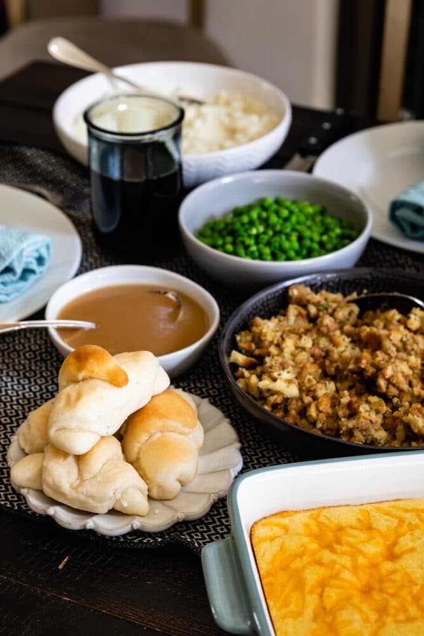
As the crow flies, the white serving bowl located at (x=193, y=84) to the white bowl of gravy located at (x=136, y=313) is 45 centimeters.
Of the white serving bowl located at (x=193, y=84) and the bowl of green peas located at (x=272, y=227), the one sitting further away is the white serving bowl.
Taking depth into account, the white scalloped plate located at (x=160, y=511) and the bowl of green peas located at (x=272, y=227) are 33 centimeters apart.
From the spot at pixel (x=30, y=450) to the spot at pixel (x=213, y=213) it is 35 centimeters.
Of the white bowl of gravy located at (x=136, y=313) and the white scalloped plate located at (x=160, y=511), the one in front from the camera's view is the white scalloped plate.
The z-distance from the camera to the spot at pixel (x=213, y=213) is 107 centimeters.
